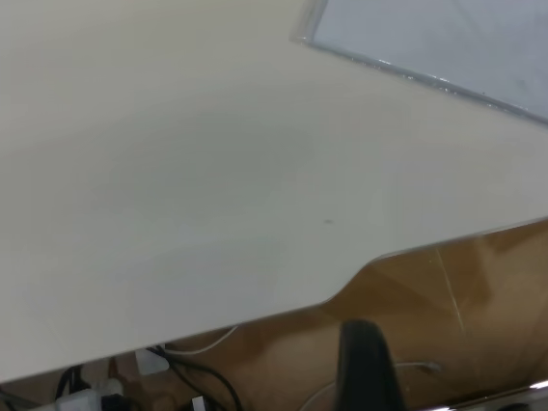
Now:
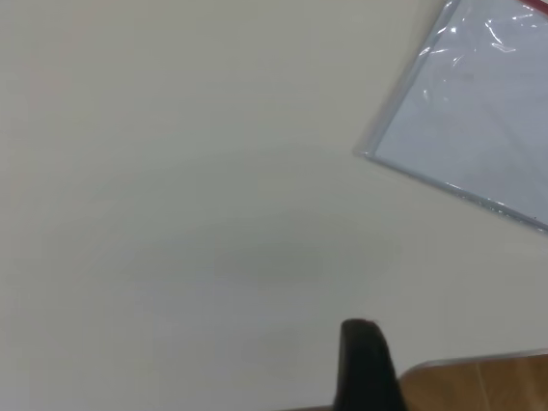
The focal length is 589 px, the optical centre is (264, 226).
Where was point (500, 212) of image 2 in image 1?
[446, 90]
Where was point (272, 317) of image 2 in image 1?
[223, 231]
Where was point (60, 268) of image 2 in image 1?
out of view
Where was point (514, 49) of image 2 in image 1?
out of view
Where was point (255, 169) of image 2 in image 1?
[184, 69]
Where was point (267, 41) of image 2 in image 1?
out of view
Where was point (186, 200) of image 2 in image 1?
[113, 113]
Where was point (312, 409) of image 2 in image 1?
[273, 316]
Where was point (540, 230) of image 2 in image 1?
[488, 104]
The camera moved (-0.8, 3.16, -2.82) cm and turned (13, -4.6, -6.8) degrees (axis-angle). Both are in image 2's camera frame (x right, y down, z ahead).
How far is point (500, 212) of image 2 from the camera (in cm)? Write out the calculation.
Match in image 1: (446, 90)
Lens distortion: small
Corrected for the turn = (446, 90) rotated by (-13, 4.6, 6.8) degrees = (502, 249)
Shift in y = 249 - 212 = 37 px
Pixels from centre = 249 - 226 = 23 px
Depth = (focal length * move down - pixels from centre * move ahead) / shift = (589 * 3.16 - 23 * (-2.82)) / 37 = (1861.24 - (-64.86)) / 37 = 1926.1 / 37 = 52.1 cm
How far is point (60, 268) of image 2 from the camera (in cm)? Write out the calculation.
Match in image 1: out of view, so can't triangulate
Depth by eye ≈ 50.3 cm
